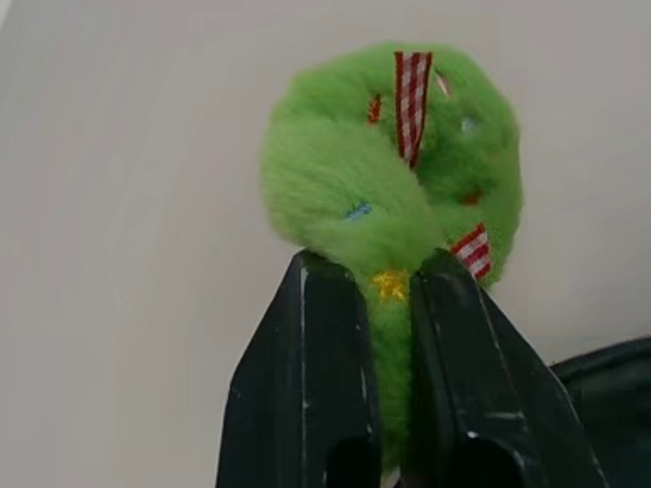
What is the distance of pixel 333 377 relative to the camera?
66 mm

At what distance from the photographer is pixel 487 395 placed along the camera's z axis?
6.6 cm

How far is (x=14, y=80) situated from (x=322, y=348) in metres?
0.416

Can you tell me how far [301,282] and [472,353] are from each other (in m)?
0.020

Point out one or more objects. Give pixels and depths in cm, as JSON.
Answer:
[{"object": "green zipper tag", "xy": [393, 157], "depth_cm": 9.7}]

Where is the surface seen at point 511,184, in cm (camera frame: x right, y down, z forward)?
(3.2, -1.0, 11.6)

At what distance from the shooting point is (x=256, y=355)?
7.2 centimetres

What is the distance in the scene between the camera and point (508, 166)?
115mm

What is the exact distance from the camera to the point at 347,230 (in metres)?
0.084

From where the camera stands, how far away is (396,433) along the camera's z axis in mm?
75

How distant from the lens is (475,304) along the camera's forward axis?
0.251 feet

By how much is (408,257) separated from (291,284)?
0.051 ft

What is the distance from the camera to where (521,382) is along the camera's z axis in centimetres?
6.9

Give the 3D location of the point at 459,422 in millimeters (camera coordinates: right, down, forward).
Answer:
(13, 17, 64)
